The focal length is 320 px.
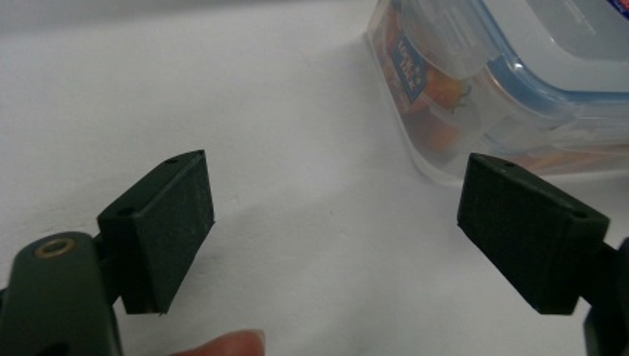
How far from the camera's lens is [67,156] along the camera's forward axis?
116 mm

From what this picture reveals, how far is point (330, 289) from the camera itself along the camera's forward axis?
11.9 cm

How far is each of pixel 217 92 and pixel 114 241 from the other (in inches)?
3.87

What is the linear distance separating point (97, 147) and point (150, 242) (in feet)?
0.25

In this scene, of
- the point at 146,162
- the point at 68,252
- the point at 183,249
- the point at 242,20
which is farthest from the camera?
the point at 242,20

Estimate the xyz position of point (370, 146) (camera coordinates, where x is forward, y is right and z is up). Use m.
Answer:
(0.158, 0.027, 0.016)

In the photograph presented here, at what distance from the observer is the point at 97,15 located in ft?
0.49

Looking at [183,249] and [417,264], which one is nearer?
[183,249]

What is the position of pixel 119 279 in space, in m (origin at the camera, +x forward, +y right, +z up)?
(0.068, -0.042, -0.022)

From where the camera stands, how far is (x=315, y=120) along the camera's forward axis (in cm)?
15.6

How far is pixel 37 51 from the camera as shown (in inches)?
5.26

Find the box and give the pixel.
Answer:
[512, 82]

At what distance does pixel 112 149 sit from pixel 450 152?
139 millimetres

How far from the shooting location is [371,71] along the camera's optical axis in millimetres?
185

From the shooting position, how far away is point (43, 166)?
112mm

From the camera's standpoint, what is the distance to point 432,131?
148 mm

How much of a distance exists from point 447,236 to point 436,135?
4.6 cm

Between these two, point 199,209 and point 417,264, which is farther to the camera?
point 417,264
